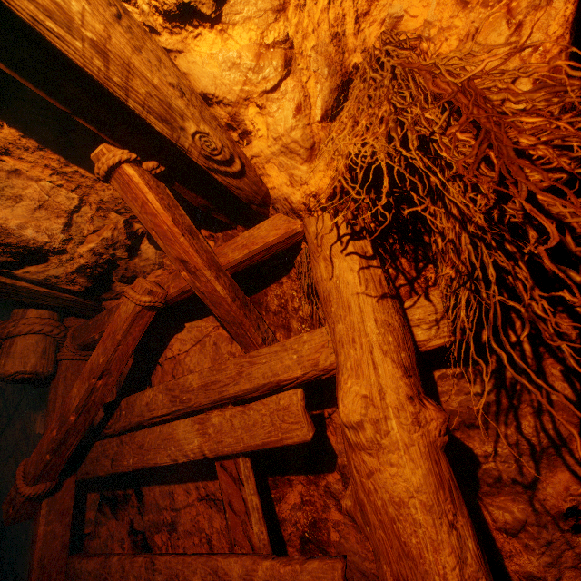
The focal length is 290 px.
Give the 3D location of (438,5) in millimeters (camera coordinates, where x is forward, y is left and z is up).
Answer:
(1114, -566, 1092)

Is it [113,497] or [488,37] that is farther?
[113,497]

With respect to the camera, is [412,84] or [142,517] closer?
[412,84]

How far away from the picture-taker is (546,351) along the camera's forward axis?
131cm

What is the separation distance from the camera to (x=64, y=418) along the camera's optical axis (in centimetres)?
197

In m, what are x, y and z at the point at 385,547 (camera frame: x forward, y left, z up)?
(0.94, -0.31, -0.83)

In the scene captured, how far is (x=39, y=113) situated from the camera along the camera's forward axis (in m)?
1.42

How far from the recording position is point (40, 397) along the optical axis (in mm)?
3166

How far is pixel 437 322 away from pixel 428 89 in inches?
35.1

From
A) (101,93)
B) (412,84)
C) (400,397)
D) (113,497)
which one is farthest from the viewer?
(113,497)

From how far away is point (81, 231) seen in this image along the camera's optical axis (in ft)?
6.51

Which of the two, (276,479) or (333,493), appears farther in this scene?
(276,479)

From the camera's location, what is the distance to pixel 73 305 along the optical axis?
2.46 m

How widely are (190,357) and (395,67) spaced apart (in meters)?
2.30

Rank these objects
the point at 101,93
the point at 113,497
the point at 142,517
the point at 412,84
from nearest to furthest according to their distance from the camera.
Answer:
the point at 412,84 < the point at 101,93 < the point at 142,517 < the point at 113,497

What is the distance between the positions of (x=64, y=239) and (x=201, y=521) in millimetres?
2191

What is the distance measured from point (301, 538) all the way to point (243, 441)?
2.64ft

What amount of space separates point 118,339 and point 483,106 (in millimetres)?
2182

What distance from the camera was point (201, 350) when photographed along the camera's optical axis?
7.82ft

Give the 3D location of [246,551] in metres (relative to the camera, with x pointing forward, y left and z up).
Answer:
(1.51, 0.23, -1.36)

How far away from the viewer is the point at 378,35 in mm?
1268

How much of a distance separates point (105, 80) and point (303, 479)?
2.26 metres

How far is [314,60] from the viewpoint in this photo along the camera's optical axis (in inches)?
47.1
